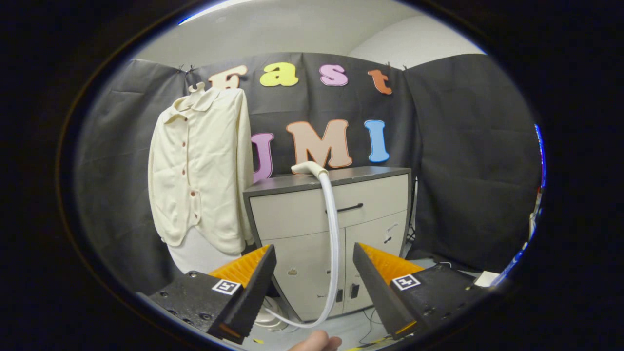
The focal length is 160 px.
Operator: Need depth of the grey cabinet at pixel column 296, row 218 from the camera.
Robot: About 41.4 centimetres
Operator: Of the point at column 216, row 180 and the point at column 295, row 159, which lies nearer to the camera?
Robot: The point at column 216, row 180
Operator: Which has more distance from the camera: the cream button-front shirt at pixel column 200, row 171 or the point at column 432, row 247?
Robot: The point at column 432, row 247
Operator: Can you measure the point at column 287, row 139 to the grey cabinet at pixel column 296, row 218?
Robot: About 54.1 centimetres
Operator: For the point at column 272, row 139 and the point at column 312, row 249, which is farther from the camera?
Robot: The point at column 272, row 139
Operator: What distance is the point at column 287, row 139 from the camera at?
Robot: About 80.2 centimetres
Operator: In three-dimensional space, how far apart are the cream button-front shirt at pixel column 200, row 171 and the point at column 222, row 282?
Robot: About 43.4 centimetres
